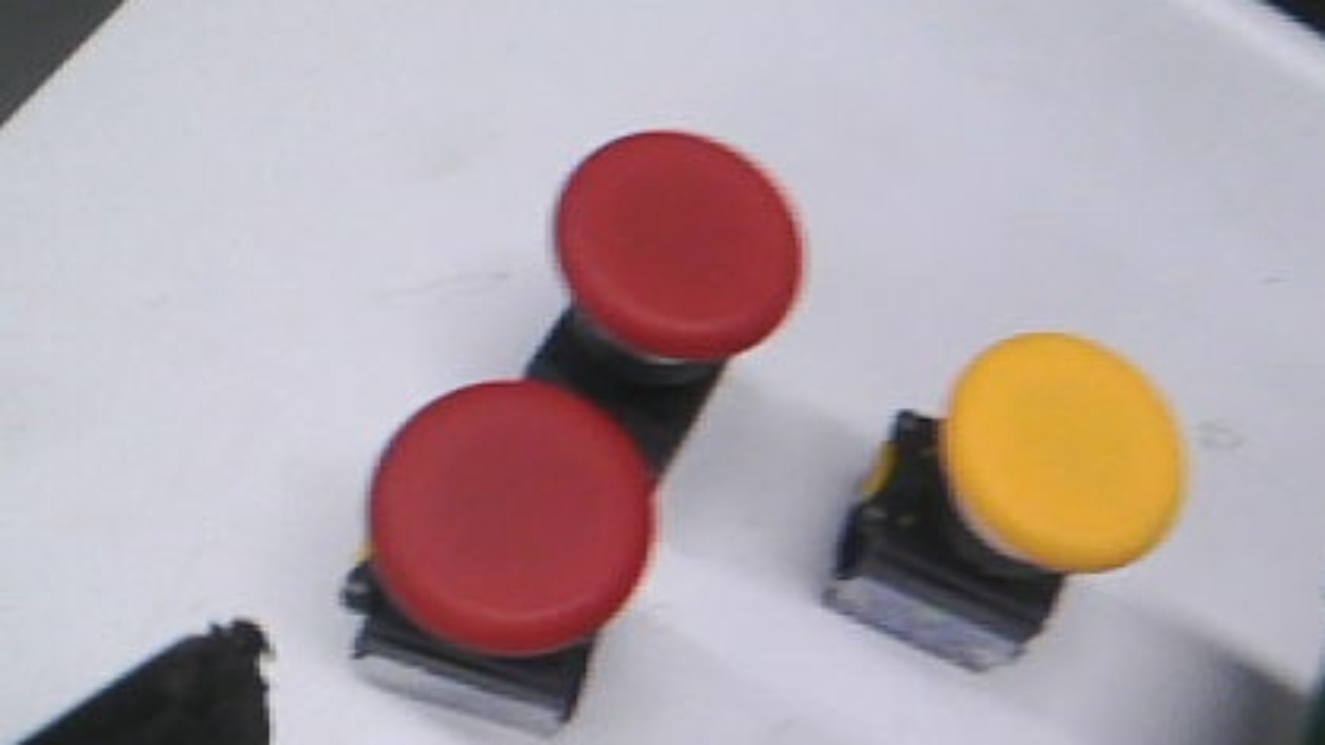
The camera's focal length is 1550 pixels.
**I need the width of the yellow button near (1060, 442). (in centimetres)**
3.8 centimetres

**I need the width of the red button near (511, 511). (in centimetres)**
3.7 centimetres

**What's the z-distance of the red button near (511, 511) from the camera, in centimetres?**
20.9 centimetres

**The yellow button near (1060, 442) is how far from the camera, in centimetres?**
23.4 centimetres

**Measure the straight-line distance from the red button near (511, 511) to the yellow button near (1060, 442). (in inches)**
3.2 inches

